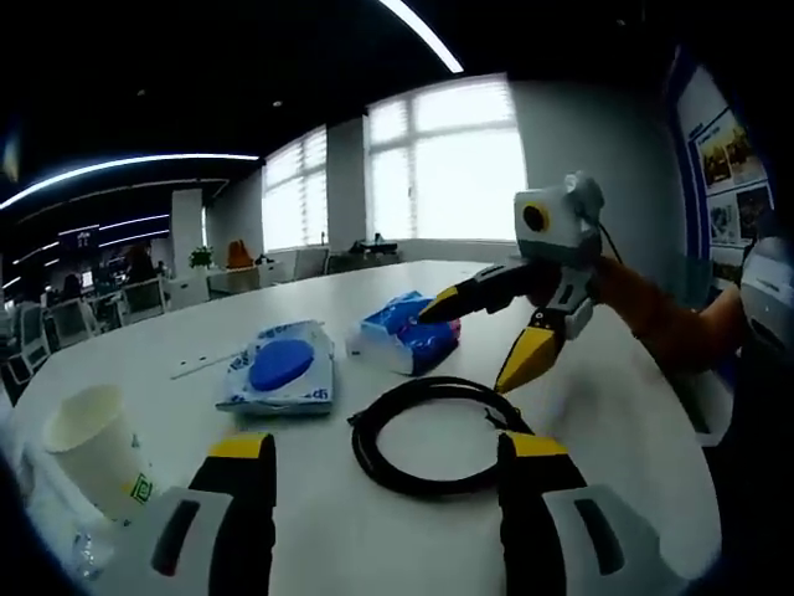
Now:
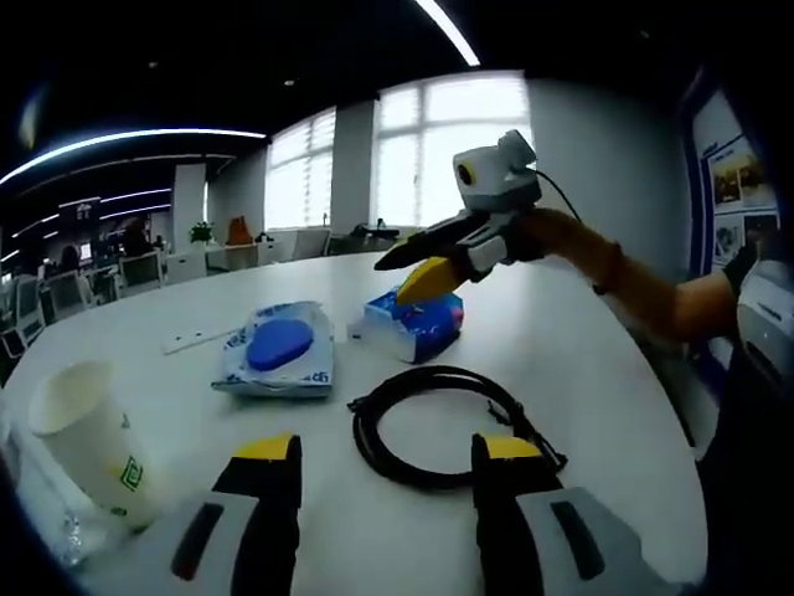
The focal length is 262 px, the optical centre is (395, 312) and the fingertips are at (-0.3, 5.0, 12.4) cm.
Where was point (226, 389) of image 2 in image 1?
[230, 409]
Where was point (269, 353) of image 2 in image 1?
[271, 373]
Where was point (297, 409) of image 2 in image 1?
[299, 426]
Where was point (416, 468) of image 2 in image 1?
[415, 478]
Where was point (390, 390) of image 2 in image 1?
[388, 403]
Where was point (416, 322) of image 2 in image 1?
[412, 335]
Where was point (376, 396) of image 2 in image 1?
[374, 410]
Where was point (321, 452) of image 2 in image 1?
[324, 467]
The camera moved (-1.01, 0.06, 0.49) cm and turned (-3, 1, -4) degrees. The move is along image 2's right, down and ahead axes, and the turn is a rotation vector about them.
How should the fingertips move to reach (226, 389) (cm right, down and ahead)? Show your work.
In image 1: (230, 409)
Lens distortion: too large to triangulate
Depth by eye ≈ 17.9 cm
Right of the camera ≈ -14.1 cm
Down from the camera ≈ 6.4 cm
From the fingertips = (right, down, depth) - fingertips = (-14.1, 6.4, 17.9) - (-0.3, 5.0, 12.4) = (-13.8, 1.4, 5.5) cm
Is that point where the fingertips would close? no
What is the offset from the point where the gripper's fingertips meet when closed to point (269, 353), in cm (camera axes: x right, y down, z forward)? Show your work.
In image 1: (271, 373)
Lens distortion: small
Without the rotation = (271, 373) rotated by (3, -1, 4) degrees = (263, 350)
Shift in x = 263 - 269 = -6 px, too small to triangulate
Depth by eye ≈ 24.0 cm
Right of the camera ≈ -12.6 cm
Down from the camera ≈ 4.1 cm
From the fingertips = (right, down, depth) - fingertips = (-12.6, 4.1, 24.0) - (-0.3, 5.0, 12.4) = (-12.3, -0.9, 11.6) cm
Is that point where the fingertips would close? no
